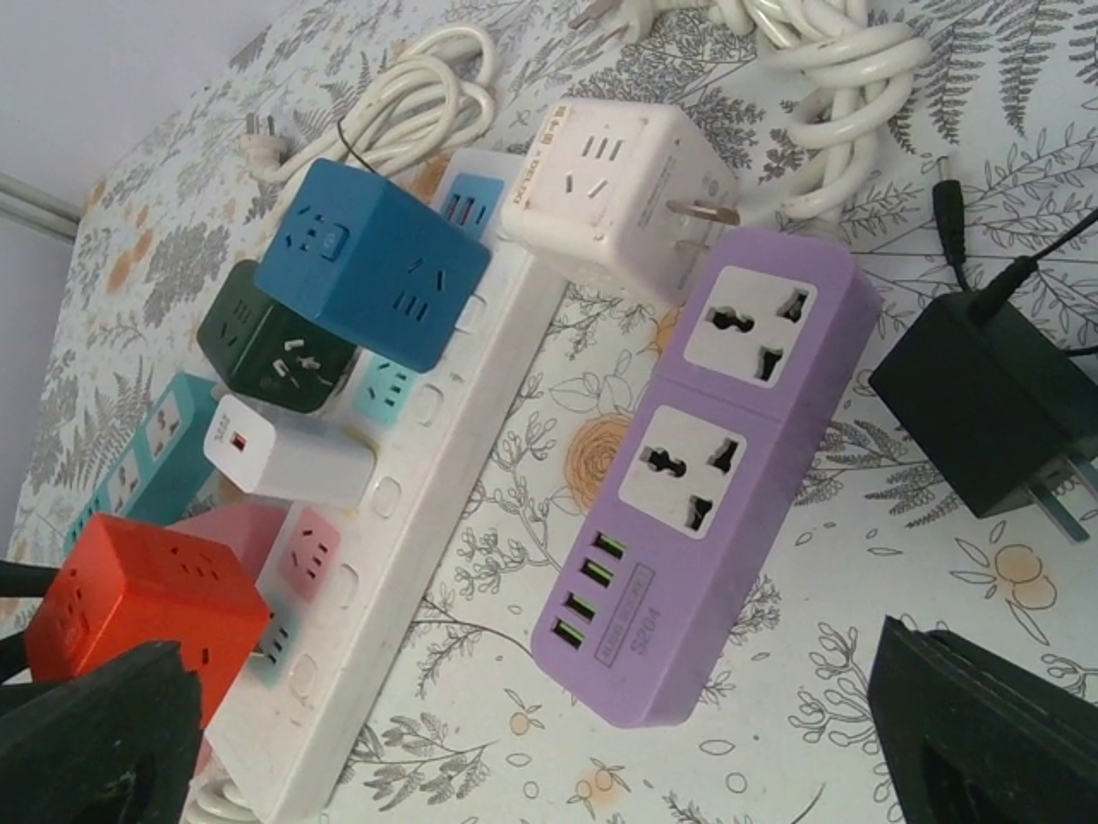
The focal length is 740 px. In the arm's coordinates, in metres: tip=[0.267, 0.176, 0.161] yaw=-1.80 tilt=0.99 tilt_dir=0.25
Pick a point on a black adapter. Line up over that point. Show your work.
Black adapter: pixel (1009, 419)
Going straight down, the gripper lands at: (866, 702)
Offset right in the picture ≈ 0.052 m
Offset up in the picture ≈ 0.062 m
Picture right, in the arm's axes = (cos(yaw), sin(yaw)) = (cos(-1.80), sin(-1.80)) = (-0.227, -0.974)
Picture up, in the arm's axes = (-sin(yaw), cos(yaw)) = (0.974, -0.227)
Move = offset right · picture right + offset up · picture up = 0.052 · (-0.227, -0.974) + 0.062 · (0.974, -0.227) = (0.049, -0.065) m
New position = tip + move = (0.267, 0.176) + (0.049, -0.065) = (0.316, 0.111) m
Distance to move = √(0.049² + (-0.065)²) = 0.081 m
Already lined up (within 0.02 m)? 0.081 ≥ 0.02, so no
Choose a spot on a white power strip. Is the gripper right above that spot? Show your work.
White power strip: pixel (428, 416)
Going straight down, the gripper lands at: (866, 702)
Offset right in the picture ≈ -0.146 m
Offset up in the picture ≈ 0.113 m
Picture right, in the arm's axes = (cos(yaw), sin(yaw)) = (cos(-1.80), sin(-1.80)) = (-0.227, -0.974)
Picture up, in the arm's axes = (-sin(yaw), cos(yaw)) = (0.974, -0.227)
Move = offset right · picture right + offset up · picture up = -0.146 · (-0.227, -0.974) + 0.113 · (0.974, -0.227) = (0.143, 0.117) m
New position = tip + move = (0.267, 0.176) + (0.143, 0.117) = (0.410, 0.293) m
Distance to move = √(0.143² + 0.117²) = 0.185 m
Lined up (within 0.02 m)? 0.185 ≥ 0.02, so no
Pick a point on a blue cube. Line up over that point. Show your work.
Blue cube: pixel (373, 266)
Going straight down, the gripper lands at: (866, 702)
Offset right in the picture ≈ -0.126 m
Offset up in the picture ≈ 0.150 m
Picture right, in the arm's axes = (cos(yaw), sin(yaw)) = (cos(-1.80), sin(-1.80)) = (-0.227, -0.974)
Picture up, in the arm's axes = (-sin(yaw), cos(yaw)) = (0.974, -0.227)
Move = offset right · picture right + offset up · picture up = -0.126 · (-0.227, -0.974) + 0.150 · (0.974, -0.227) = (0.175, 0.089) m
New position = tip + move = (0.267, 0.176) + (0.175, 0.089) = (0.442, 0.265) m
Distance to move = √(0.175² + 0.089²) = 0.196 m
Already lined up (within 0.02 m)? 0.196 ≥ 0.02, so no
